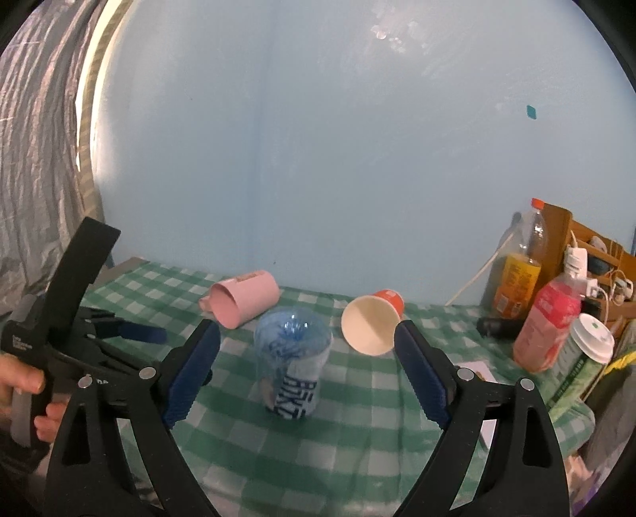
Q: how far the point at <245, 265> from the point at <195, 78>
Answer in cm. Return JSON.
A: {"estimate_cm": 44.2}
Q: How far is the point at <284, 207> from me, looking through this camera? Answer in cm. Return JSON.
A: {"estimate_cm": 45.9}
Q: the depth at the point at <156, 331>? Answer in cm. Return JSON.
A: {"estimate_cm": 21.6}
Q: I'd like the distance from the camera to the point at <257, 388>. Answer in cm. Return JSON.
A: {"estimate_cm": 25.3}
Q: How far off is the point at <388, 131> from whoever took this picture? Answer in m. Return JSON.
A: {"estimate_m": 0.382}
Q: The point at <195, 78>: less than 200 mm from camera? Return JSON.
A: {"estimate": false}
